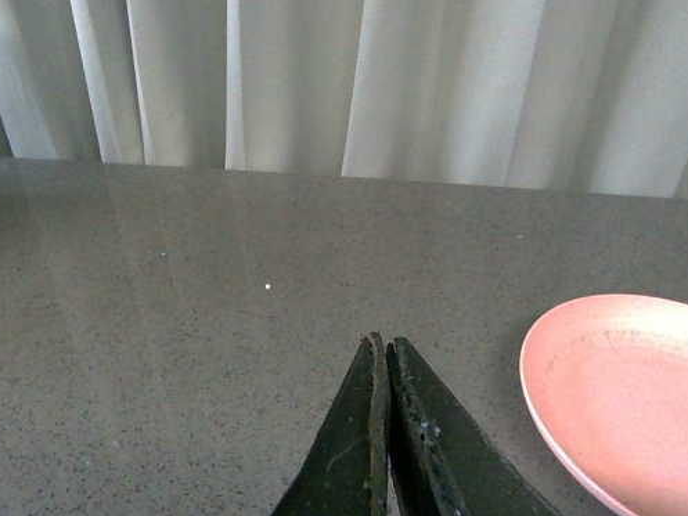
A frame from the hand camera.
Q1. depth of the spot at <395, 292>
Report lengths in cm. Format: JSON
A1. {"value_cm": 51.9}

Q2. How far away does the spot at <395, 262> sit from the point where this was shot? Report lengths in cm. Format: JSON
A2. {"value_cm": 56.2}

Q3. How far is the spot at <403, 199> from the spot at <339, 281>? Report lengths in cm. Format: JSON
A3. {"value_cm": 19.2}

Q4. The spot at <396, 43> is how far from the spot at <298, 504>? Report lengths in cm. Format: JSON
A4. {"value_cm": 61.5}

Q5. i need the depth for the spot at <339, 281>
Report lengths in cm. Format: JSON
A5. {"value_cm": 53.3}

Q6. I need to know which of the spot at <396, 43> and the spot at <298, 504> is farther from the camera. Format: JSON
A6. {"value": "spot at <396, 43>"}

